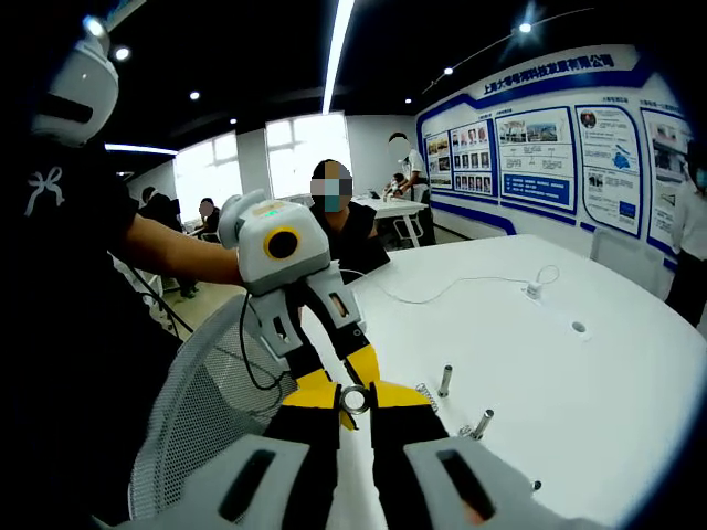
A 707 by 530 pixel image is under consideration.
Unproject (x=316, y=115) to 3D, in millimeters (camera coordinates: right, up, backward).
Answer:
(-843, 3235, -3918)

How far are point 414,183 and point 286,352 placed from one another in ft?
9.569

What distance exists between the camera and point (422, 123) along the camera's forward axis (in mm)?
3902

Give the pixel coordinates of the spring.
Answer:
[356, 400]

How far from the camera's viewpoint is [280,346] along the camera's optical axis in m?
0.160

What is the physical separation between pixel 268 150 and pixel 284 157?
37.5cm

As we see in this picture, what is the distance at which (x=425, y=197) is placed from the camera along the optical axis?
264.5cm

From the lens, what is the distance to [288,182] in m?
4.317

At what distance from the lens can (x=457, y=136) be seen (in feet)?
9.699

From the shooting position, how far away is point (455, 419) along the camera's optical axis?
25.1cm

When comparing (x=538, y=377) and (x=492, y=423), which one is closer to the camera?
(x=492, y=423)

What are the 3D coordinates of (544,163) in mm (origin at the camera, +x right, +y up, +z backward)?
(1912, 1124, -1612)

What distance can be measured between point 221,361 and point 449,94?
4.244 m

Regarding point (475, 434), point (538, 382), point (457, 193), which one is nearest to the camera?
point (475, 434)

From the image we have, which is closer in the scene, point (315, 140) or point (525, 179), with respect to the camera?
point (525, 179)

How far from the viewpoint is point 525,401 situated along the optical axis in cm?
24.0

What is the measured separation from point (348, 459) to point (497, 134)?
3.254 meters

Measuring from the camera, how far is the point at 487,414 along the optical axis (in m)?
0.195
